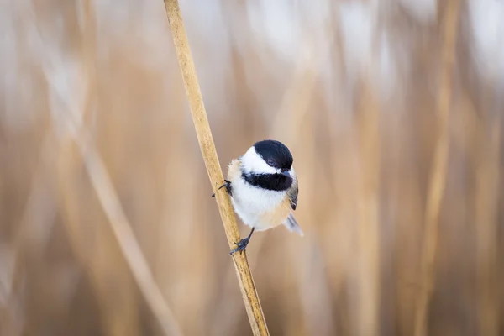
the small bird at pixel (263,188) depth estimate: 50 cm
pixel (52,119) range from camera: 57 cm
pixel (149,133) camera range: 65 cm
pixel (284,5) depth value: 61 cm
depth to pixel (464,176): 63 cm
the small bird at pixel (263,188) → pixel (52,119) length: 20 cm
